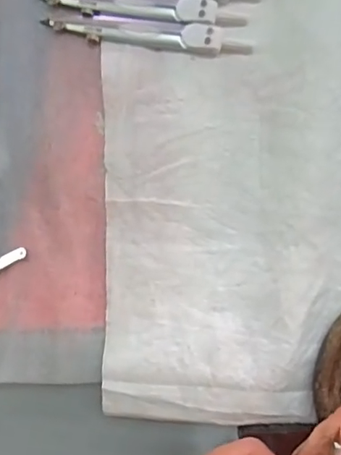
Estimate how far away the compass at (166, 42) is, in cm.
30.0
